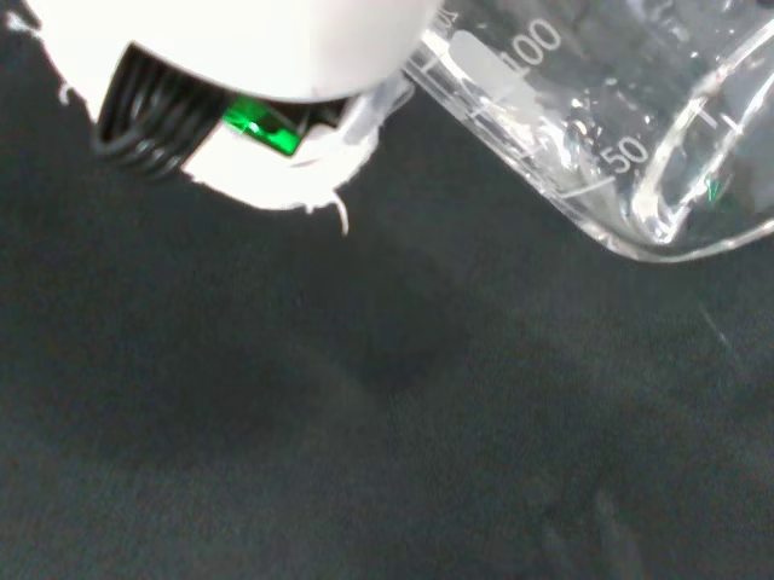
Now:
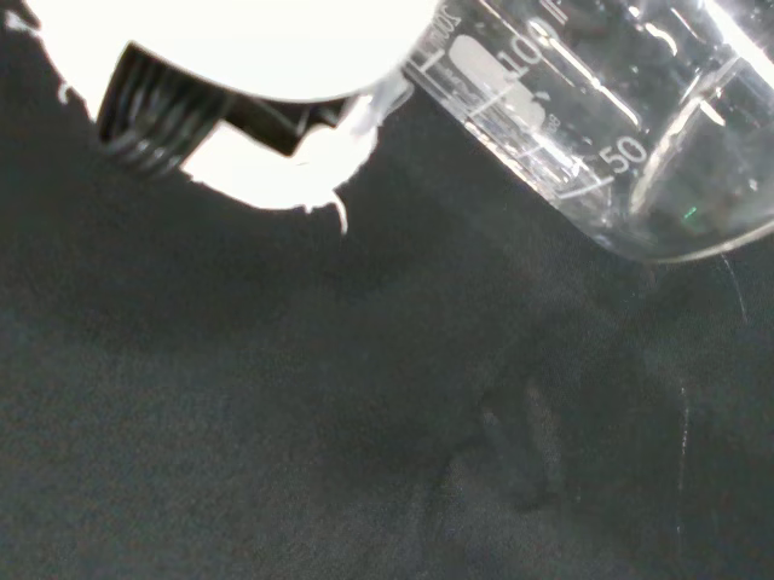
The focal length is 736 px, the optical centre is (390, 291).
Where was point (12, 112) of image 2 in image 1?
[47, 238]
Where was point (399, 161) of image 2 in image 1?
[424, 253]
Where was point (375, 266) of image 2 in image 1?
[404, 364]
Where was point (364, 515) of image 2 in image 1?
out of view
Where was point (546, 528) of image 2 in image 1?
out of view
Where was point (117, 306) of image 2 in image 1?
[135, 420]
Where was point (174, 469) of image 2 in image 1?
out of view
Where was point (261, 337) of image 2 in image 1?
[282, 449]
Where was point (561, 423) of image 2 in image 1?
[646, 546]
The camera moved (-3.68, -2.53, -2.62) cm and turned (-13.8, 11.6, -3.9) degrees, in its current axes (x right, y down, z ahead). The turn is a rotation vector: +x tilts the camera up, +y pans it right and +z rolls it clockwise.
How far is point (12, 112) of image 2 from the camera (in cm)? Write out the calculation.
In image 1: (47, 238)
Lens distortion: small
Corrected for the turn = (47, 238) rotated by (13.8, -11.6, 3.9) degrees = (-172, -2)
Parallax in x = -172 - 12 = -184 px
Pixels from centre = -172 - 390 = -562 px
Depth = (focal length * move right - pixels from centre * move ahead) / parallax = (736 * (-3.68) - (-562) * (-2.62)) / (-184) = (-2708.48 - 1472.44) / (-184) = -4180.92 / (-184) = 22.7 cm
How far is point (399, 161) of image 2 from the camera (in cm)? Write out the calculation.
In image 1: (424, 253)
Lens distortion: small
Corrected for the turn = (424, 253) rotated by (13.8, -11.6, 3.9) degrees = (281, 65)
Parallax in x = 281 - 399 = -118 px
Pixels from centre = 281 - 390 = -109 px
Depth = (focal length * move right - pixels from centre * move ahead) / parallax = (736 * (-3.68) - (-109) * (-2.62)) / (-118) = (-2708.48 - 285.58) / (-118) = -2994.06 / (-118) = 25.4 cm
